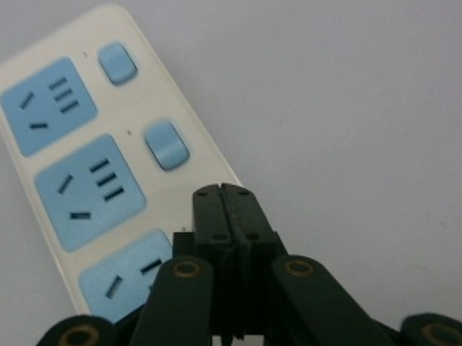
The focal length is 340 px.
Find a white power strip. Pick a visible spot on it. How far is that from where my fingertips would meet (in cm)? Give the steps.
Where the fingertips would meet: at (222, 212), depth ≈ 11.4 cm
White power strip: at (95, 149), depth ≈ 12.9 cm
Forward = object depth − fingertip depth = 12.9 − 11.4 = 1.5 cm
Right of the fingertips ≈ -4.6 cm
Down from the fingertips ≈ -2.3 cm
Straight-line distance = √(forward² + right² + down²) = √(1.5² + (-4.6)² + (-2.3)²) = 5.4 cm
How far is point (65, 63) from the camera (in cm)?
14.3
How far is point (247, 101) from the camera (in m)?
0.159
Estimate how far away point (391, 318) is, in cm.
12.7
